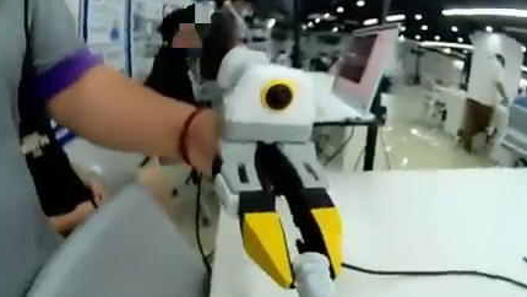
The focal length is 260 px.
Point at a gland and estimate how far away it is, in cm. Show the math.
Position in the image: (311, 282)
Edge pixels: (294, 284), (330, 276)
Span in the image = sqrt((330 - 294)**2 + (284 - 276)**2) = 37 px
True span ~ 2.0 cm
Depth = focal length * true span / span in the image = 260 * 2.0 / 37 = 14.1 cm
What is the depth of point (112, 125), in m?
0.249
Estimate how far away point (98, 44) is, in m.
1.307
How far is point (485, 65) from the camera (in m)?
2.590
